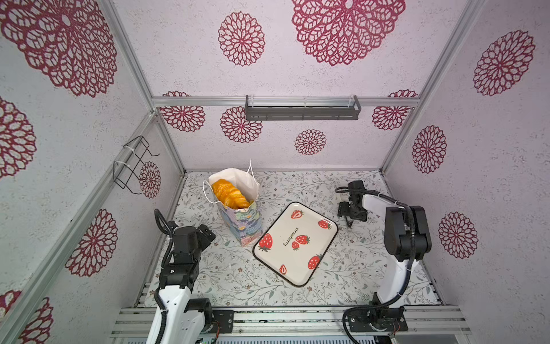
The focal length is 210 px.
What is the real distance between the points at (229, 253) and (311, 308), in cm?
39.3
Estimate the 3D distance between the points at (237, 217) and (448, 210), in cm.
81.8
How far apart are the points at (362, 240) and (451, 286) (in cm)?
35.4
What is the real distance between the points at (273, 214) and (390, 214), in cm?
57.8
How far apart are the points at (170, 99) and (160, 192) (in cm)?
44.2
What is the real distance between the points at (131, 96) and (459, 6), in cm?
121.8
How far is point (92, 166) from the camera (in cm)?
65.6
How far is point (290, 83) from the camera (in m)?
0.905
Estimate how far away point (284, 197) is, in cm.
112.7
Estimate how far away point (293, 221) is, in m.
1.025
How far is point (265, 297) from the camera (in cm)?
81.3
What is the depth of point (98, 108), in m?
0.682
